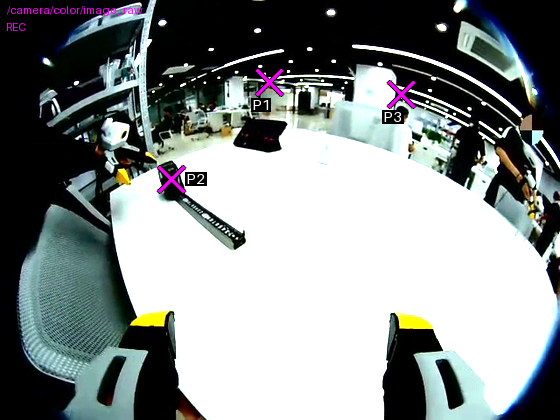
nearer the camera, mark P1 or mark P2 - mark P2
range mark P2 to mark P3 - 657 cm
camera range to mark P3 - 383 cm
